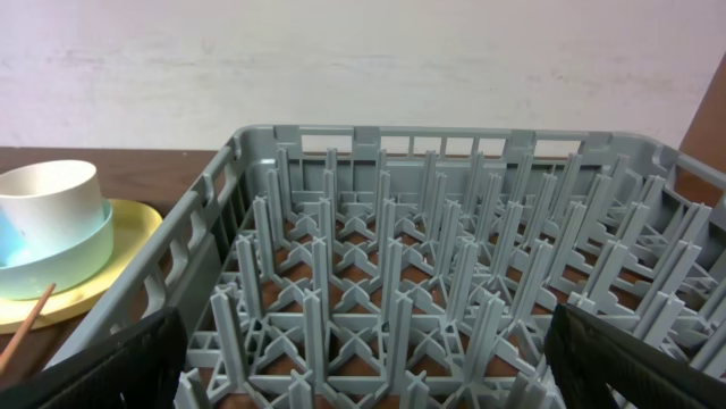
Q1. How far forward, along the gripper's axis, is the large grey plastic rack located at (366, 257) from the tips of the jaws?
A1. The large grey plastic rack located at (366, 257): 22.8 cm.

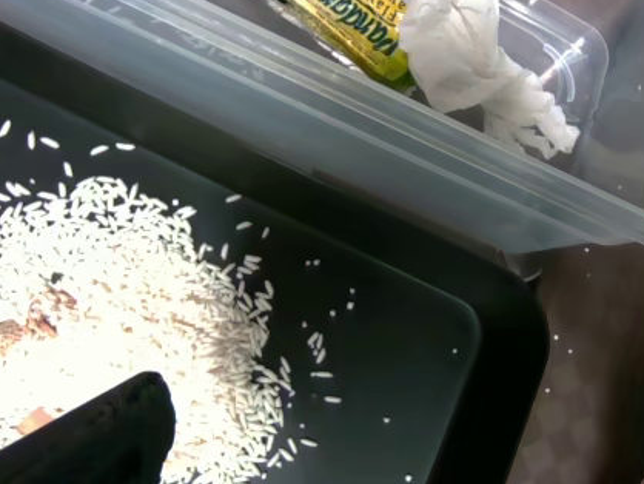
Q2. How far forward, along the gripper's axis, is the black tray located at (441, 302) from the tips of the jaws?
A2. The black tray located at (441, 302): 10.7 cm.

